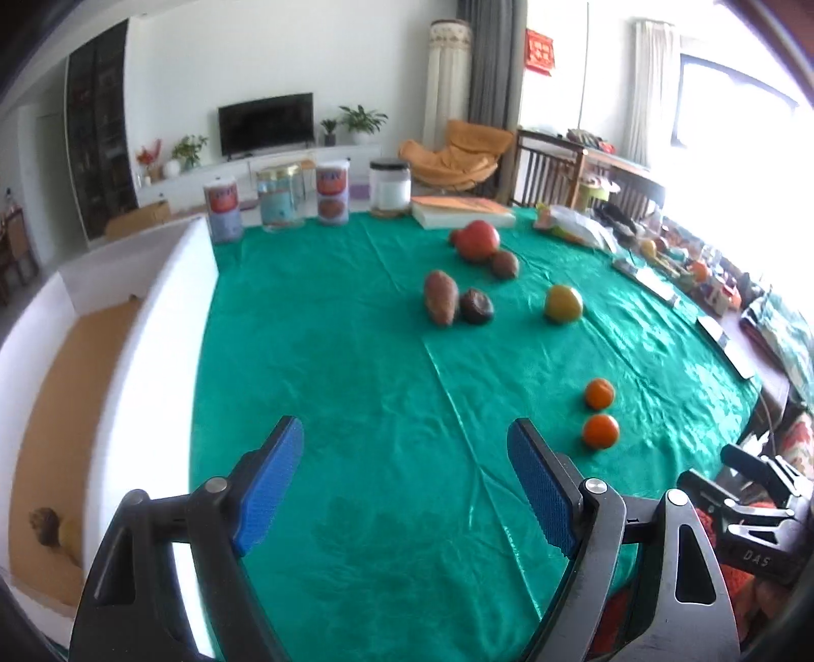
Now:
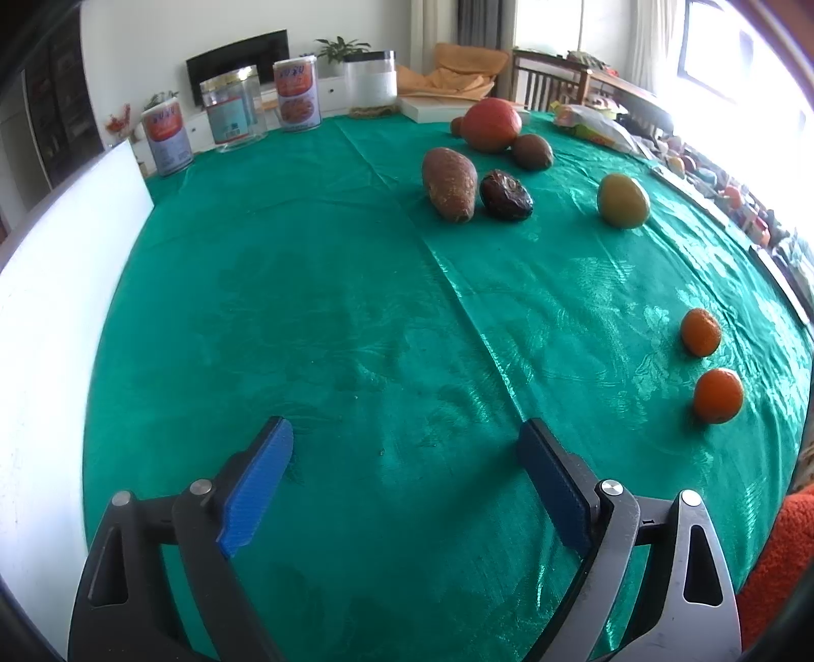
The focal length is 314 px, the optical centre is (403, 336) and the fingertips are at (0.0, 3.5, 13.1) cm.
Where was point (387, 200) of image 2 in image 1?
[400, 304]
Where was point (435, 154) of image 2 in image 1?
[433, 276]
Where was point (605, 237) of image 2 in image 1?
[544, 331]
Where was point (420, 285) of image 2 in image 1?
[417, 364]
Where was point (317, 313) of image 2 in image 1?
[361, 376]
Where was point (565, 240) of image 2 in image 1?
[513, 336]
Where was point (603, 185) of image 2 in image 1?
[549, 294]
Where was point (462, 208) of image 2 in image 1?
[445, 320]
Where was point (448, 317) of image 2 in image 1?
[431, 383]
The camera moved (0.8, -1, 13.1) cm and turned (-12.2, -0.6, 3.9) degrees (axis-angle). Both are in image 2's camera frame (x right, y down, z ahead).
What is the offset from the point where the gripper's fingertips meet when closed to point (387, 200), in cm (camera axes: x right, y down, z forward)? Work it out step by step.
Same point in image 1: (400, 304)
Lens distortion: too large to triangulate
Depth ≈ 22.4 cm
Right of the camera ≈ -1.2 cm
Down from the camera ≈ -10.4 cm
From the fingertips = (right, down, depth) - fingertips = (-1.2, -10.4, 22.4) - (0.0, 3.5, 13.1) = (-1.2, -13.9, 9.3) cm
Would closing now pinch that exact spot? no
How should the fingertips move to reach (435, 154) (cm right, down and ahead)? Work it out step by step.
Same point in image 1: (433, 276)
Lens distortion: too large to triangulate
Depth ≈ 20.2 cm
Right of the camera ≈ 2.4 cm
Down from the camera ≈ -13.4 cm
From the fingertips = (right, down, depth) - fingertips = (2.4, -13.4, 20.2) - (0.0, 3.5, 13.1) = (2.4, -16.9, 7.1) cm
Would closing now pinch that exact spot? no
